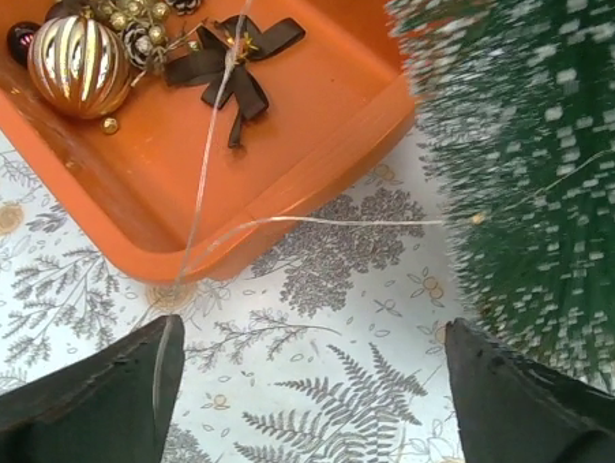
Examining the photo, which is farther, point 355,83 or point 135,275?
point 355,83

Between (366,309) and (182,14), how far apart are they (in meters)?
0.316

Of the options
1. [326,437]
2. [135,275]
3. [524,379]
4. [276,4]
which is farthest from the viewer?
[276,4]

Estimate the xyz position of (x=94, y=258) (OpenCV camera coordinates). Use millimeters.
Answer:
(-164, 21, 411)

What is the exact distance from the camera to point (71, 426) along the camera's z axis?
0.265 feet

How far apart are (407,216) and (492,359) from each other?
284mm

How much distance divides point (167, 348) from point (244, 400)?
0.766 ft

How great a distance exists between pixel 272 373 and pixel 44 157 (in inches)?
7.70

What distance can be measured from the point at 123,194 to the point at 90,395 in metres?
0.321

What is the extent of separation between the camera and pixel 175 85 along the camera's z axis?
0.458 meters

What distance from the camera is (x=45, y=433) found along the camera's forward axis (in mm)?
74

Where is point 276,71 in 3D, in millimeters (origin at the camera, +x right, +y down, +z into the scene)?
(-26, -132, 451)

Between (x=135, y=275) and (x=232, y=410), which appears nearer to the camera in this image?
(x=135, y=275)

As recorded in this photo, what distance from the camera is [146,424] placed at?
0.116 m

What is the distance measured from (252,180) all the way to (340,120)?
8.4cm

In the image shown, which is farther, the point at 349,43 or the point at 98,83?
the point at 349,43

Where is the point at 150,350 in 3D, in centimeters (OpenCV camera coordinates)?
(-3.5, 2.7, 11.8)

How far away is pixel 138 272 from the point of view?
0.282 meters

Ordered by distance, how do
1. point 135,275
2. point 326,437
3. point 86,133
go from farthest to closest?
point 86,133 > point 326,437 > point 135,275

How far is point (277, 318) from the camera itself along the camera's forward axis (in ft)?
1.214

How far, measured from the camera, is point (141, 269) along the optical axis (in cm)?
28.2

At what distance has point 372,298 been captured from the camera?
14.42 inches

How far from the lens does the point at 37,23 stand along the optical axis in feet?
1.569
